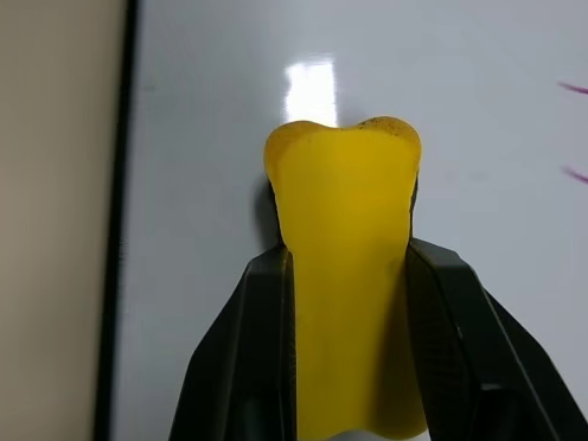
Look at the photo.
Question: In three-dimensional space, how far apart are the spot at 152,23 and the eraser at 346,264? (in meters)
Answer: 0.085 meters.

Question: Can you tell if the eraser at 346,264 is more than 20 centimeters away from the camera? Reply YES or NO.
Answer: NO.

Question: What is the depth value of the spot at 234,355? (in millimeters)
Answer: 67 millimeters.

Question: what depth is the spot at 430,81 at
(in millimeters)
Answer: 133 millimeters.

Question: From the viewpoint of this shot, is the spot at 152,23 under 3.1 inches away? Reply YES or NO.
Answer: NO.

